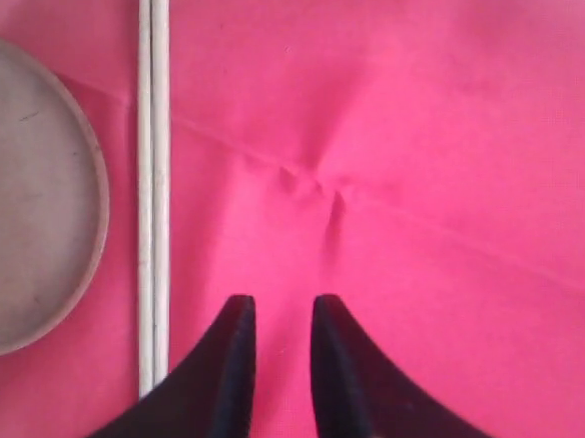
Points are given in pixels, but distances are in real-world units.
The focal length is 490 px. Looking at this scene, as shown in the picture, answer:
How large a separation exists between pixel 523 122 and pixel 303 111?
8.7 cm

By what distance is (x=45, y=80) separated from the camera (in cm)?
21.4

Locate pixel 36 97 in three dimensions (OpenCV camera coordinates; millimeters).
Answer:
(-114, -54, 217)

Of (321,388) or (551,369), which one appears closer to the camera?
(321,388)

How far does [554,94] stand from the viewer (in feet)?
0.632

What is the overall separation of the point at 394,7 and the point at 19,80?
0.166 metres

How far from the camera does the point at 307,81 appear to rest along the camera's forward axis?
206mm

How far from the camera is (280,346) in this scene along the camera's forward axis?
221 millimetres

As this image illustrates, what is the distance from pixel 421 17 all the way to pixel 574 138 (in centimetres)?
7.6

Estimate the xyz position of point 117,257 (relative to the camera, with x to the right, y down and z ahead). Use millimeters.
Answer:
(-80, 18, 226)

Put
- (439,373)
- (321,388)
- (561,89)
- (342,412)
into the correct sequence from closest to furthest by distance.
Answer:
1. (342,412)
2. (321,388)
3. (561,89)
4. (439,373)

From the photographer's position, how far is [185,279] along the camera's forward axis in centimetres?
22.3

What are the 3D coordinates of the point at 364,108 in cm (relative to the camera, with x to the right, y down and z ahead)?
(3.0, -4.6, 20.4)

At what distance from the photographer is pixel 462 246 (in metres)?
0.206

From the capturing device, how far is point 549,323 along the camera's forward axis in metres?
0.205

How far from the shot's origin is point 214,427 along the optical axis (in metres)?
0.067

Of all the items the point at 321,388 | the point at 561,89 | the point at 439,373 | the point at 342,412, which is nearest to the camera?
the point at 342,412

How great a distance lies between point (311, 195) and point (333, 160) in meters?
0.018

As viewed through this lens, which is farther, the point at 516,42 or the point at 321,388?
the point at 516,42

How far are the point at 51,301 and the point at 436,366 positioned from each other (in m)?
0.173

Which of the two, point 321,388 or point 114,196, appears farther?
point 114,196

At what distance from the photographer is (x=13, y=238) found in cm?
22.8

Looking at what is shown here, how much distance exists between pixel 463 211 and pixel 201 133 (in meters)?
0.115
